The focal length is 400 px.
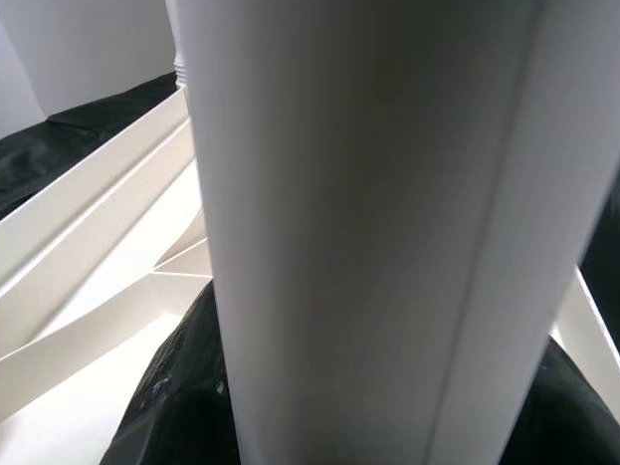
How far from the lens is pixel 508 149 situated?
4.6 cm

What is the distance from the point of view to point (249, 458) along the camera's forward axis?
0.066m

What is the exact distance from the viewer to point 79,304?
0.752ft

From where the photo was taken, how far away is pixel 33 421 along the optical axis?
0.174 meters

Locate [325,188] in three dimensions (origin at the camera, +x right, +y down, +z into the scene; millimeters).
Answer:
(2, -5, 48)

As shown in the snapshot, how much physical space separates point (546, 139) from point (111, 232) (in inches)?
11.36

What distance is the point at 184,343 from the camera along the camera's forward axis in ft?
0.214

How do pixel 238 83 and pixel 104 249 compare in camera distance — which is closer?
pixel 238 83

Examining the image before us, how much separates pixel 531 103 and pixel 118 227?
0.294 meters

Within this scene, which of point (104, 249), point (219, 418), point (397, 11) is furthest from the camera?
point (104, 249)

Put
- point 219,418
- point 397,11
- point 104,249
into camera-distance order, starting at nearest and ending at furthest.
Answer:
point 397,11 → point 219,418 → point 104,249

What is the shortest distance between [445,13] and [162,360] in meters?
0.061

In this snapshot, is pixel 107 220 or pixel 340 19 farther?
pixel 107 220

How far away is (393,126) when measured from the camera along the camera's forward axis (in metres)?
0.044

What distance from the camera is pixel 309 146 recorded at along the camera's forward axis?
0.152 ft

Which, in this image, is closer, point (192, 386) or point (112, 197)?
point (192, 386)

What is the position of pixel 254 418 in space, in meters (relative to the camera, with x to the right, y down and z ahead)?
(-0.009, 0.029, 0.062)

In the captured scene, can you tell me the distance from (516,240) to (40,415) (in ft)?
0.679

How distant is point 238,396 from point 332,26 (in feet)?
0.174

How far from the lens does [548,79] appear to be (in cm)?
4.3

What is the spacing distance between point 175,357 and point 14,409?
171mm

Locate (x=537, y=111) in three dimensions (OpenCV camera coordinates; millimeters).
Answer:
(25, -13, 44)

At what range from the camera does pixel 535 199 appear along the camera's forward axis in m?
0.051
